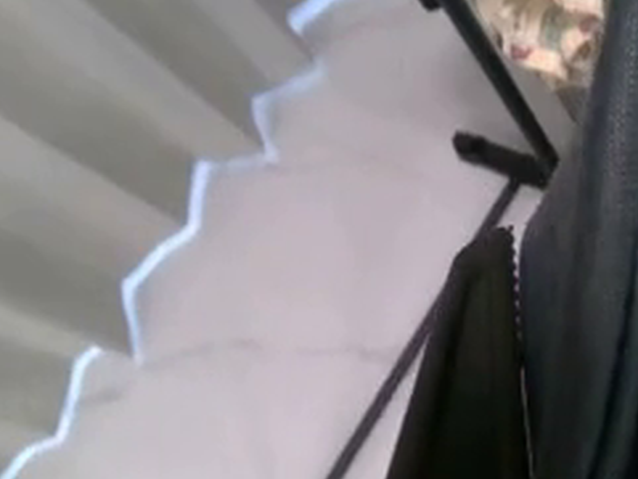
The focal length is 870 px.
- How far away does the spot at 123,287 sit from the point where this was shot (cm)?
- It's 155.0 cm away.
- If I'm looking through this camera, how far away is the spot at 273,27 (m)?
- Roughly 1.503 m.
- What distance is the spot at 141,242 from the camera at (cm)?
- Roughly 153.9 cm from the viewpoint.
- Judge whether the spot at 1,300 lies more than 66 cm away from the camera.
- yes
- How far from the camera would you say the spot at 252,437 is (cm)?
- That's 132.2 cm.
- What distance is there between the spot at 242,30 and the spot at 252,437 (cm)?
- It's about 66.8 cm.
